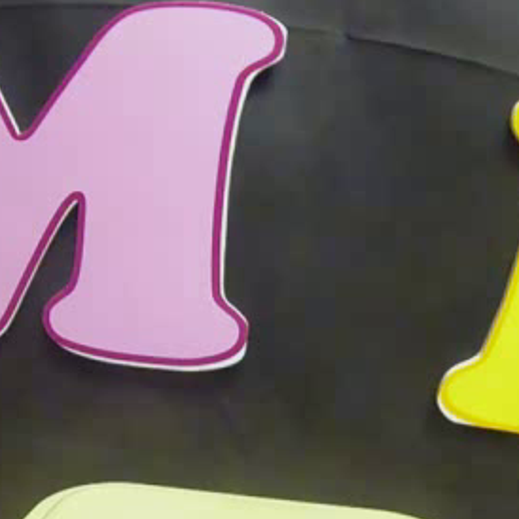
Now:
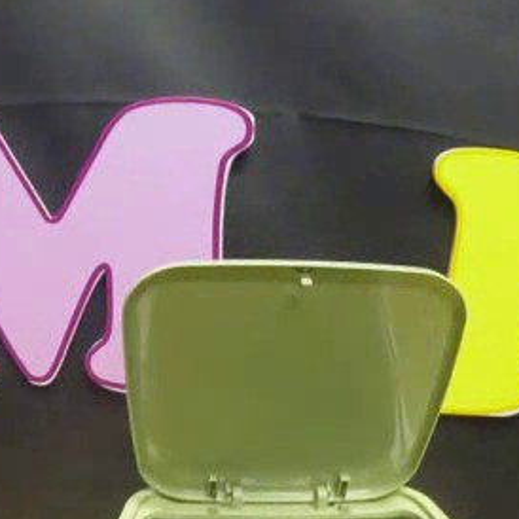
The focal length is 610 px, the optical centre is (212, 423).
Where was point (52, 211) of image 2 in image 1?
[22, 125]
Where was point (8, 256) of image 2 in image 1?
out of view
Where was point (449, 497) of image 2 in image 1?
out of view
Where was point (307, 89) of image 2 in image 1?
[357, 5]
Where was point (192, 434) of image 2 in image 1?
moved
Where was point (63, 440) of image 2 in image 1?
[16, 409]
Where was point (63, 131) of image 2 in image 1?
[48, 36]
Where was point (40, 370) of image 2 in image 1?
out of view
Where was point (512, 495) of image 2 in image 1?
out of view
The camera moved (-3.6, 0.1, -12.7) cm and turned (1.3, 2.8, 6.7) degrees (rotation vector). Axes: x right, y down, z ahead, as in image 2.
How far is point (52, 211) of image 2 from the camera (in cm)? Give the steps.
In image 1: (22, 125)
Lens distortion: too large to triangulate
Depth by eye ≈ 49.2 cm
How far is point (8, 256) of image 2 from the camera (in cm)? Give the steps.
In image 1: out of view, so can't triangulate
Depth by eye ≈ 50.6 cm
